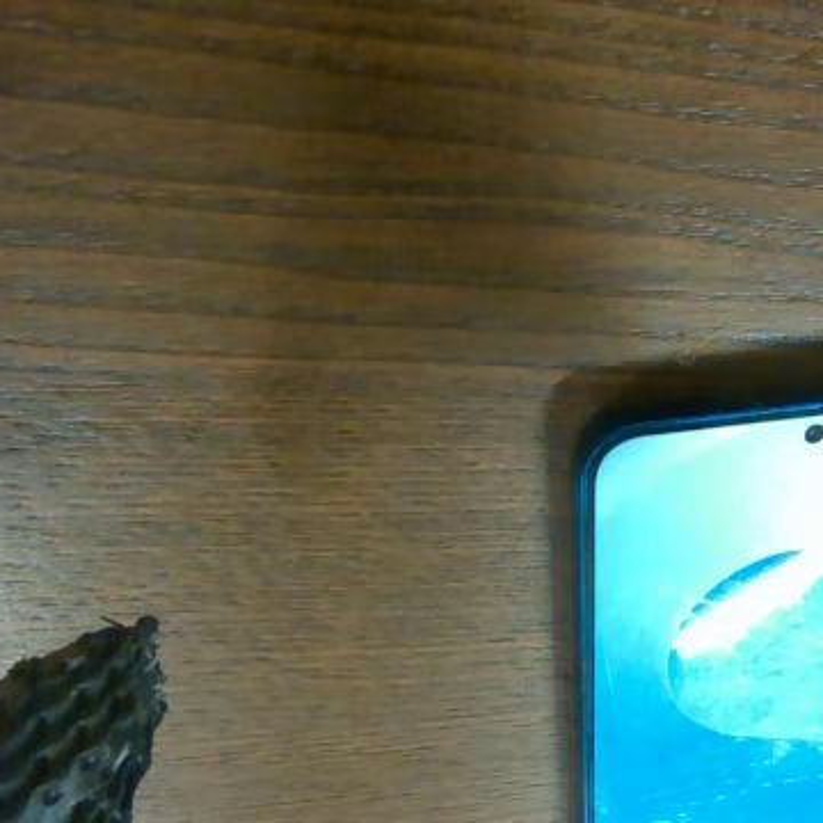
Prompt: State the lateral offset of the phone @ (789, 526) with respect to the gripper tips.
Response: Right by 4.7 centimetres.

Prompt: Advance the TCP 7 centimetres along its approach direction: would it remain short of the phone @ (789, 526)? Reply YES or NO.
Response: NO.

